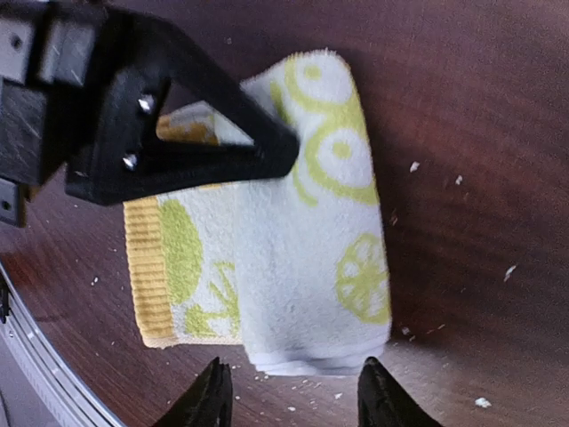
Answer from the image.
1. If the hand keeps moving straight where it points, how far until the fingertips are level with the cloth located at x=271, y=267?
3.5 centimeters
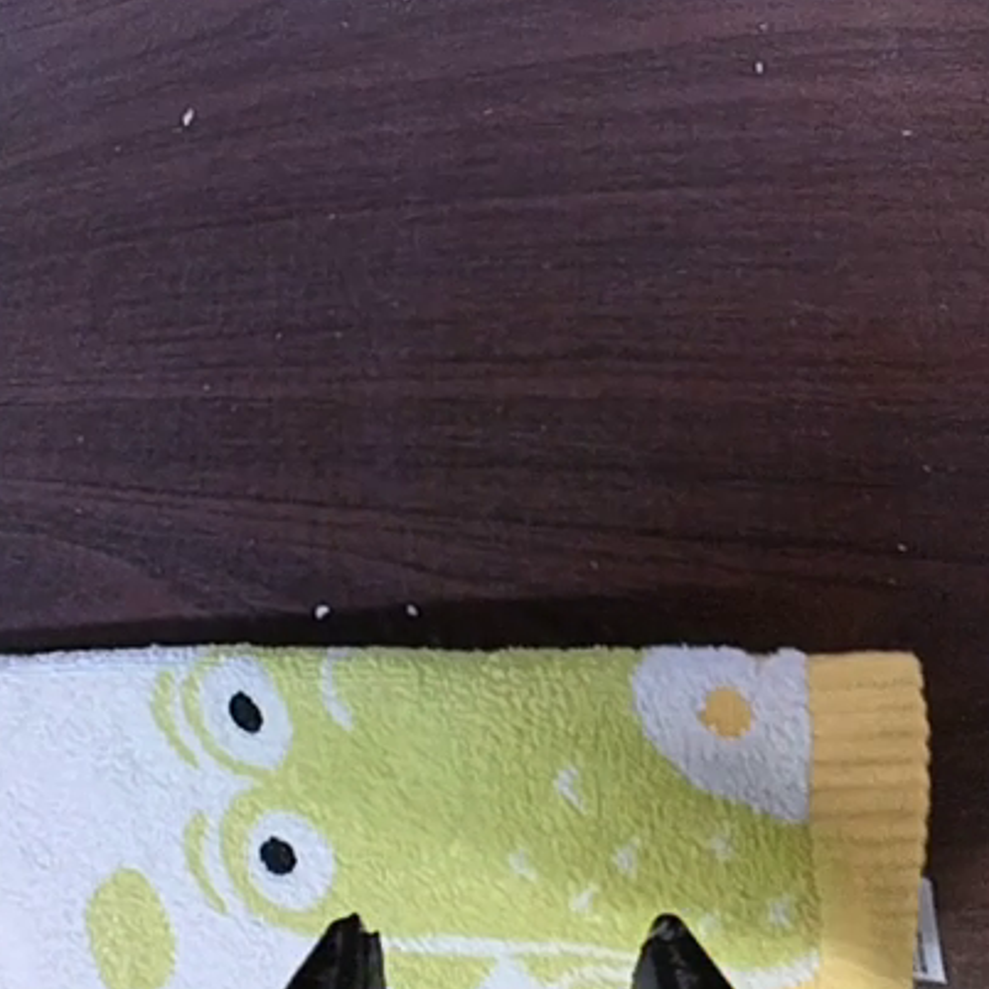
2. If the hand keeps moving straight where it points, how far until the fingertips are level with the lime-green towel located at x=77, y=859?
7.0 centimeters
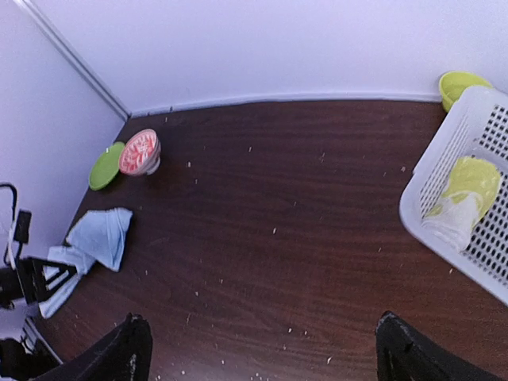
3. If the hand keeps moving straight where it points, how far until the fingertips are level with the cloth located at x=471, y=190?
17.0 centimeters
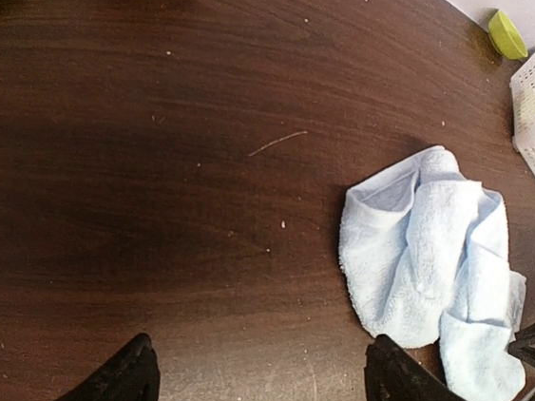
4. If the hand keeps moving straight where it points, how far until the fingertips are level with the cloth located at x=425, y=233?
13.3 centimeters
